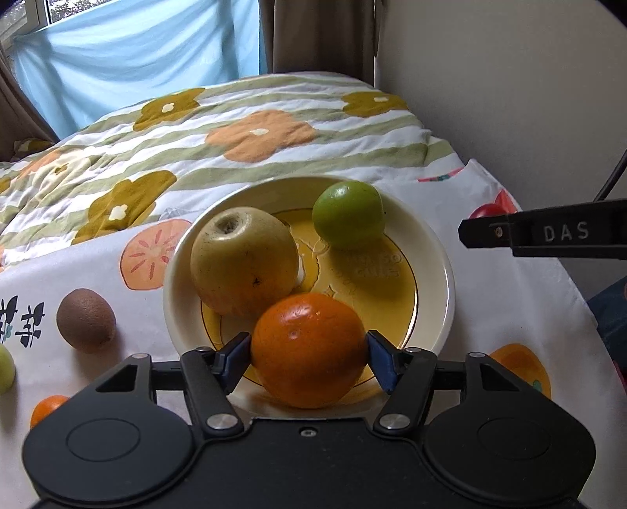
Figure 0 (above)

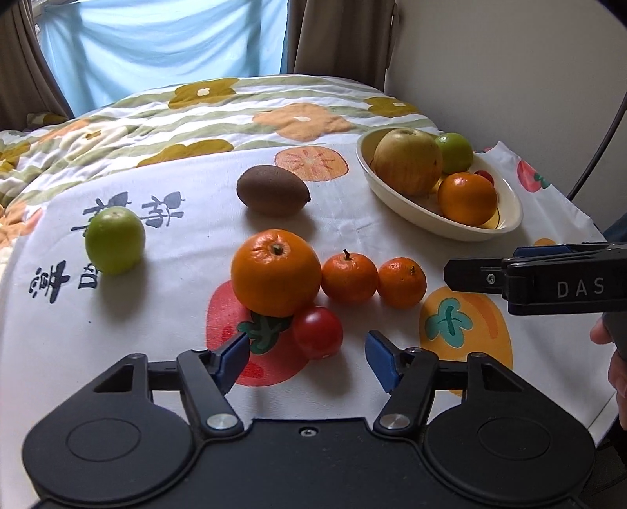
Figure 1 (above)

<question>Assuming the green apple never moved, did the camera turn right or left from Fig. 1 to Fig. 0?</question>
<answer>left</answer>
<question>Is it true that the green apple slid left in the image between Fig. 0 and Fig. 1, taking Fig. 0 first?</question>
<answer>yes</answer>
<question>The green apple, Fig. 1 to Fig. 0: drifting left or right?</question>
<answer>right</answer>
